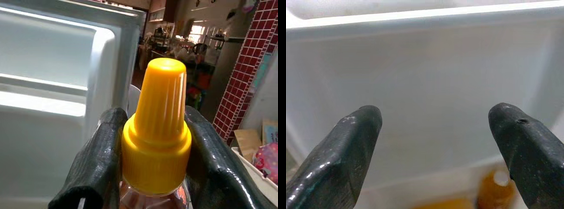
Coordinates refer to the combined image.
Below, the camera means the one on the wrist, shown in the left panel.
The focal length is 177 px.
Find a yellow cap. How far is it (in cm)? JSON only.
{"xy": [159, 127], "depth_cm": 6.3}
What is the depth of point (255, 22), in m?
1.067
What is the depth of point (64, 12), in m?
0.316
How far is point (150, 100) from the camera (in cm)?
6.2
